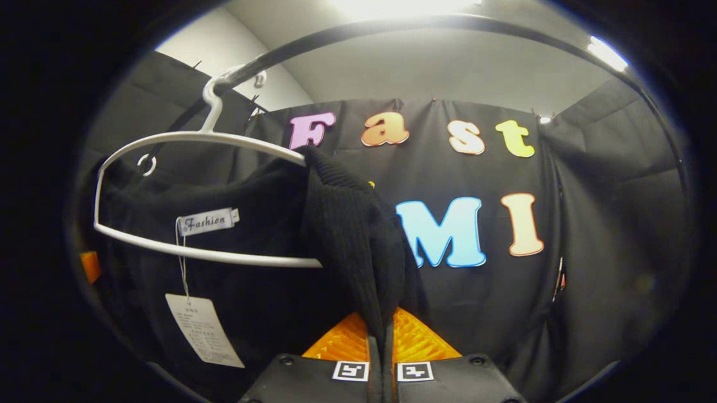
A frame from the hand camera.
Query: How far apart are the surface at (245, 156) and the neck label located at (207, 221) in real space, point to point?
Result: 101.7 cm
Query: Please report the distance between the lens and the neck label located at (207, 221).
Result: 12.5 cm
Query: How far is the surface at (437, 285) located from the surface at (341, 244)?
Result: 69.6 cm
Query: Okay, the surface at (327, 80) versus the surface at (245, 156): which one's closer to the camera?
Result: The surface at (245, 156)
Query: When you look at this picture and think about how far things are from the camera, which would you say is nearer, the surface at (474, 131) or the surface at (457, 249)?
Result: The surface at (457, 249)
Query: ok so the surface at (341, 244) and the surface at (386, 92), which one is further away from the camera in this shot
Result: The surface at (386, 92)
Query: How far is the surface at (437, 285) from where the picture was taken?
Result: 65.6 cm
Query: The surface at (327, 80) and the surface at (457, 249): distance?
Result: 268.2 cm
